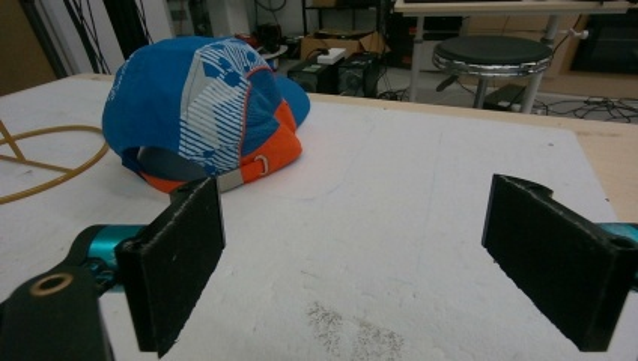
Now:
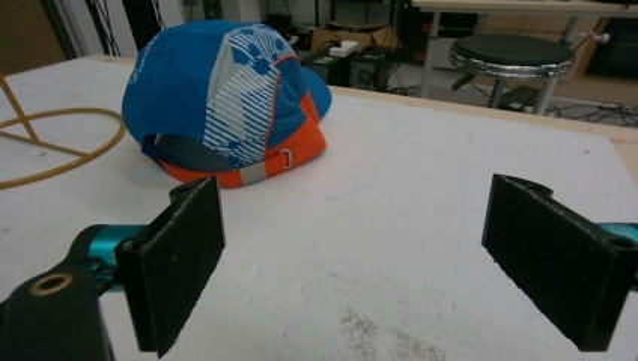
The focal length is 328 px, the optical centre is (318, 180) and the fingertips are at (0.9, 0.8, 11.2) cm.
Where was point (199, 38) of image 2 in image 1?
[172, 55]
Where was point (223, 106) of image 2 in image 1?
[196, 117]
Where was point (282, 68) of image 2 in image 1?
[253, 79]
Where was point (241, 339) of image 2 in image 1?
[213, 334]
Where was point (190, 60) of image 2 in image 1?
[163, 76]
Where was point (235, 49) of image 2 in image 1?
[206, 64]
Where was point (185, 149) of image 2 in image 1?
[164, 160]
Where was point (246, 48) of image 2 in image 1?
[216, 62]
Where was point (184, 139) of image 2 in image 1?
[161, 150]
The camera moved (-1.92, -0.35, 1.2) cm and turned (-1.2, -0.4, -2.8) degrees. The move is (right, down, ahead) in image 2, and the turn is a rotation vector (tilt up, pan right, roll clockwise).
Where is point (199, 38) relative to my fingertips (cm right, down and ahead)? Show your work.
In image 1: (172, 55)
Lens distortion: small
Without the rotation = (172, 55) rotated by (1.2, 0.4, 2.8) degrees = (180, 40)
Parallax in x = 180 − 199 = -19 px
Pixels from centre = 180 − 318 = -138 px
Depth = (focal length × move right − pixels from centre × move ahead) ÷ parallax = (328 × (-1.92) − (-138) × 1.2) ÷ (-19) = (-629.76 − (-165.6)) ÷ (-19) = -464.16 ÷ (-19) = 24.4 cm
Right of the camera ≈ -9.0 cm
Down from the camera ≈ -10.7 cm
From the fingertips = (right, down, depth) − fingertips = (-9.0, -10.7, 24.4) − (0.9, 0.8, 11.2) = (-9.9, -11.5, 13.2) cm
Is that point where the fingertips would close? no
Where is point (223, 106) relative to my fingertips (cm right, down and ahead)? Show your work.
In image 1: (196, 117)
Lens distortion: small
Without the rotation = (196, 117) rotated by (1.2, 0.4, 2.8) degrees = (201, 104)
Parallax in x = 201 − 223 = -22 px
Pixels from centre = 201 − 318 = -117 px
Depth = (focal length × move right − pixels from centre × move ahead) ÷ parallax = (328 × (-1.92) − (-117) × 1.2) ÷ (-22) = (-629.76 − (-140.4)) ÷ (-22) = -489.36 ÷ (-22) = 22.2 cm
Right of the camera = (x − centre x) × depth ÷ focal length = (223 − 318) × 22.2 ÷ 328 = -6.4 cm
Down from the camera = (y − centre y) × depth ÷ focal length = (106 − 180) × 22.2 ÷ 328 = -5.0 cm
From the fingertips = (right, down, depth) − fingertips = (-6.4, -5.0, 22.2) − (0.9, 0.8, 11.2) = (-7.3, -5.8, 11.0) cm
Is that point where the fingertips would close? no
